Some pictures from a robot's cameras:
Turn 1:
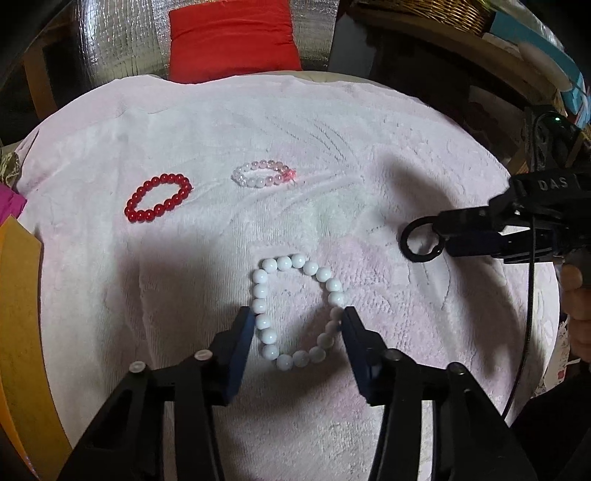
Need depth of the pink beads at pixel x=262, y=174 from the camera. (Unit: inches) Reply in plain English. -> The depth is 7.5 inches.
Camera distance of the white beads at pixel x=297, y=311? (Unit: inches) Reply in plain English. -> Approximately 5.3 inches.
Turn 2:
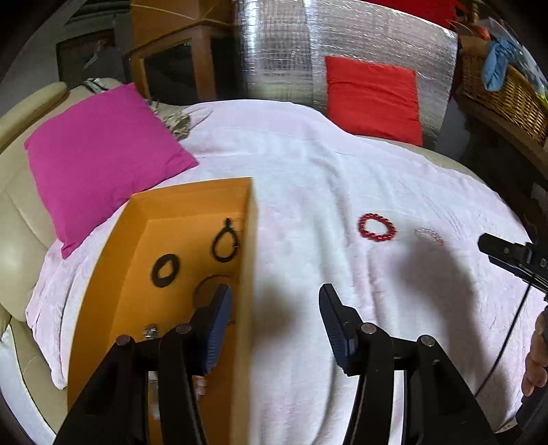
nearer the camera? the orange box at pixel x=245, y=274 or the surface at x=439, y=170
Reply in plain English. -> The orange box at pixel x=245, y=274, it seems.
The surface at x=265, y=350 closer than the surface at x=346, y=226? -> yes
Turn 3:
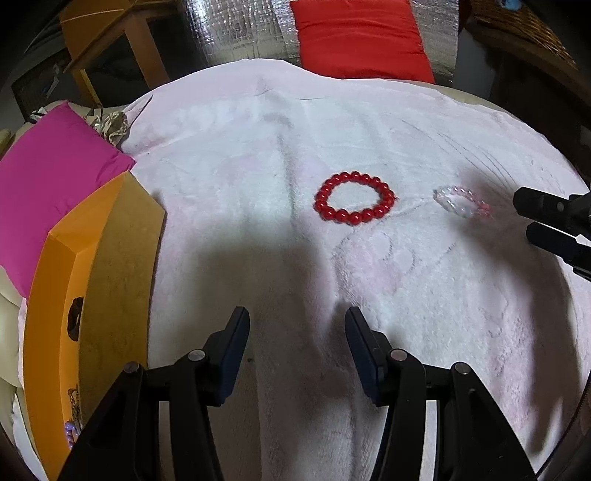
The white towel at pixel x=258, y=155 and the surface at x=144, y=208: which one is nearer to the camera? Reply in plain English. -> The closer one is the surface at x=144, y=208.
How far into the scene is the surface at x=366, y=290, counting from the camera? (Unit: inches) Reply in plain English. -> Depth: 5.1 inches.
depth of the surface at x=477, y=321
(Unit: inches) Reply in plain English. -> I'd say 4.1 inches.
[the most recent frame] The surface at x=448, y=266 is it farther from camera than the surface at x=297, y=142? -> no
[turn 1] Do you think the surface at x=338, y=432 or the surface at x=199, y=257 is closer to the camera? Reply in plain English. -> Going with the surface at x=338, y=432.
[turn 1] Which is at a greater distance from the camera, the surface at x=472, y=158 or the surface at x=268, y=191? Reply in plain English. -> the surface at x=472, y=158
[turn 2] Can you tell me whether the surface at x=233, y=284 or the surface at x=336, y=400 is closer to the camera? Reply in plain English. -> Looks like the surface at x=336, y=400.
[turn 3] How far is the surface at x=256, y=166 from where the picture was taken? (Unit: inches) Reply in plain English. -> Roughly 8.6 inches.
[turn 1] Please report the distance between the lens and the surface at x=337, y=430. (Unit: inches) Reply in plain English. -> 3.9 inches.
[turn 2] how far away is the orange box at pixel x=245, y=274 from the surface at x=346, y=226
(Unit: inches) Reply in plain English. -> It's about 6.7 inches.
